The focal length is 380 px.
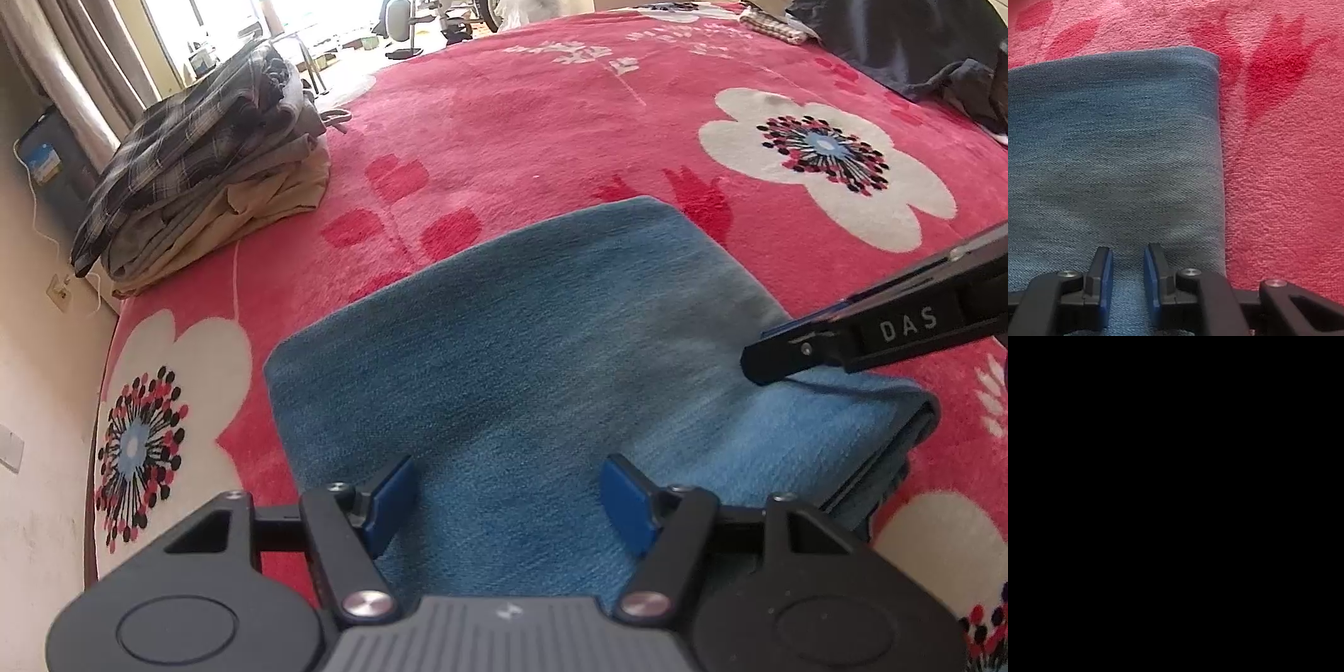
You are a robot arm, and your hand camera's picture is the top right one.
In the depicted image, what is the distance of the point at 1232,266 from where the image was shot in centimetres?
16.1

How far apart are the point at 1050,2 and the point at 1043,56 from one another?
90 mm

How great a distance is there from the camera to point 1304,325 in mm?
71

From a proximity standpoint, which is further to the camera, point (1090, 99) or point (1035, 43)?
point (1035, 43)

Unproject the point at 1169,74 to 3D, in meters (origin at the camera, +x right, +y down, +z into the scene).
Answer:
(-0.002, -0.044, 0.178)

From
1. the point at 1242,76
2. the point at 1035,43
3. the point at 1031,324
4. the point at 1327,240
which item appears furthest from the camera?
the point at 1035,43

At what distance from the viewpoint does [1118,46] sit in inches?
10.44

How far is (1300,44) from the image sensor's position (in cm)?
21.5

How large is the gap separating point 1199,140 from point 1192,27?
0.395 ft

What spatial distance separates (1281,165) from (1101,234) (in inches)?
3.48

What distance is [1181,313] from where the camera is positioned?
0.10m

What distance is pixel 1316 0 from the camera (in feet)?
0.76

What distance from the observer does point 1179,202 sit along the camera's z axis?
15.2cm

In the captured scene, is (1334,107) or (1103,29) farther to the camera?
(1103,29)

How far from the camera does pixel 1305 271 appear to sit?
0.15m

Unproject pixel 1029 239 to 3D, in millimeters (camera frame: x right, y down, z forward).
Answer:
(-65, 32, 162)

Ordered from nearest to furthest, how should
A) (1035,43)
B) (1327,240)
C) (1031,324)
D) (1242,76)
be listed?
(1031,324) → (1327,240) → (1242,76) → (1035,43)

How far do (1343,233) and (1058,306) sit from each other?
12.0cm

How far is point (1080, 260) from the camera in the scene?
152mm

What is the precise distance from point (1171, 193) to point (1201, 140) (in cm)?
2.6

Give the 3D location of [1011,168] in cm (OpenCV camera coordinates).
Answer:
(-8.1, 0.0, 18.0)

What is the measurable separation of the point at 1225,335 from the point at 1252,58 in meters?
0.18
